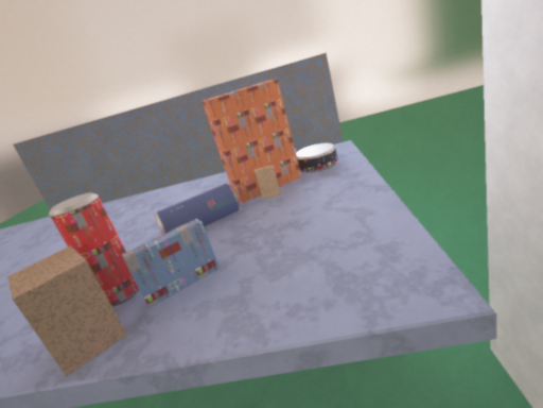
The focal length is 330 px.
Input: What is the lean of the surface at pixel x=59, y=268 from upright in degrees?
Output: 89 deg
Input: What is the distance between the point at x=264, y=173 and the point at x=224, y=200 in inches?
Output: 3.5 inches
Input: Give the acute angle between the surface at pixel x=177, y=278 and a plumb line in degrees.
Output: 0 deg
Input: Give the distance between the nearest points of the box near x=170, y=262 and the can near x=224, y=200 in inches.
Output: 4.5 inches
